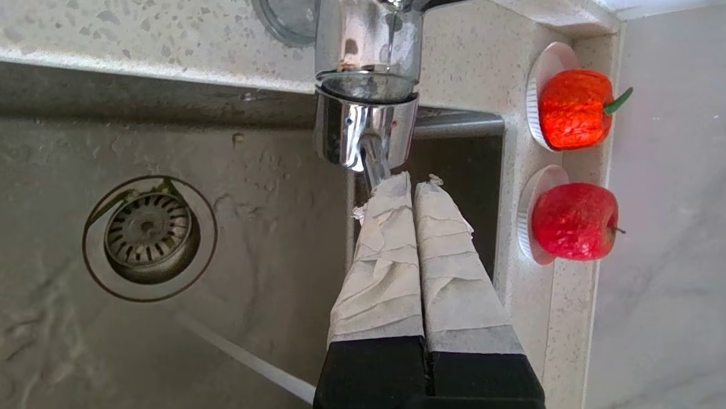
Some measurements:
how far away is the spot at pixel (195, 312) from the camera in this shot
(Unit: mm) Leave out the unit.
411

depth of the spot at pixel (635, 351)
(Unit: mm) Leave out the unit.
469

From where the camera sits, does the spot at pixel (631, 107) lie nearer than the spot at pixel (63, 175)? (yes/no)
No.

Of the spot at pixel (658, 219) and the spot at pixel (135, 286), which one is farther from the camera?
spot at pixel (658, 219)

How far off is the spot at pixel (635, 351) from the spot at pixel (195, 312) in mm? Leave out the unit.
461

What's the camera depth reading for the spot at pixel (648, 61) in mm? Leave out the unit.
422

